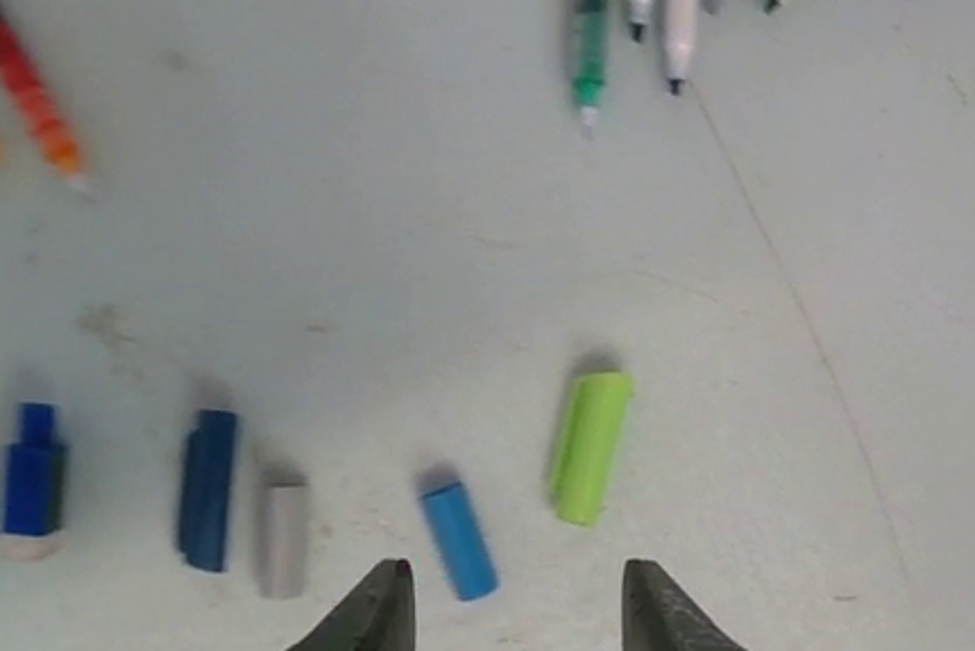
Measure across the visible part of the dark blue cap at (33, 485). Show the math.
True size ≈ 3.3 cm
Edge pixels: (29, 535), (40, 404)
Size in the image = √((40 - 29)² + (535 - 404)²) = 131 px
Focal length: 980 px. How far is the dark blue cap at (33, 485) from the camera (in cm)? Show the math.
Depth = focal length · true size / size in the image = 980 · 3.3 / 131 = 24.7 cm
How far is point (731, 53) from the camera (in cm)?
26.2
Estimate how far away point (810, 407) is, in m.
0.272
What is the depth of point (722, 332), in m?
0.268
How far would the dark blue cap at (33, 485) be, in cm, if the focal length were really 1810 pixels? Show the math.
Depth = focal length · true size / size in the image = 1810 · 3.3 / 131 = 45.6 cm
